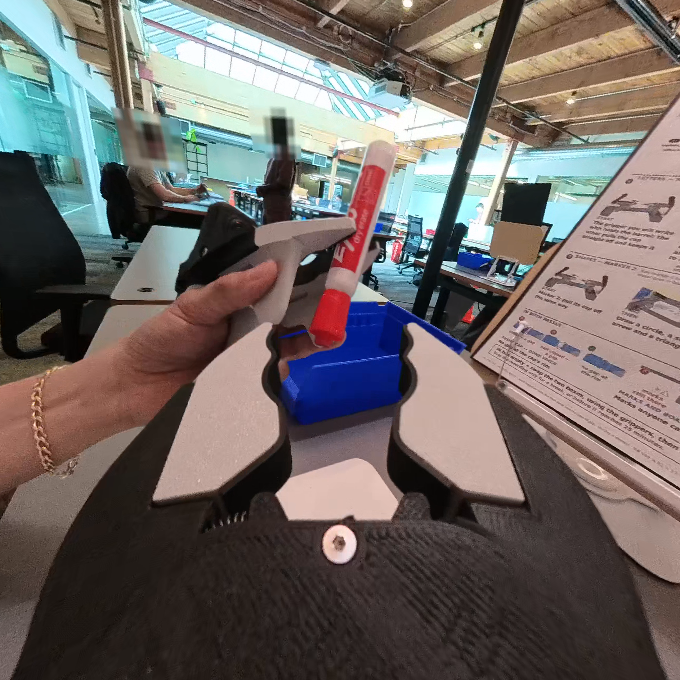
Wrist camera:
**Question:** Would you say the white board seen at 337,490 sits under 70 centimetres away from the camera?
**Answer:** Yes.

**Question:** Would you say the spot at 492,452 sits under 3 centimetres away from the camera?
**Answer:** No.

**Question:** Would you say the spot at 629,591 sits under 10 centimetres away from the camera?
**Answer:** Yes.

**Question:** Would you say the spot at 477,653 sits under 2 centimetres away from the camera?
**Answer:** No.

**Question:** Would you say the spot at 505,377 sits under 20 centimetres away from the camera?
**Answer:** No.

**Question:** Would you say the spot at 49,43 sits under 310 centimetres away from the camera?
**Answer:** No.

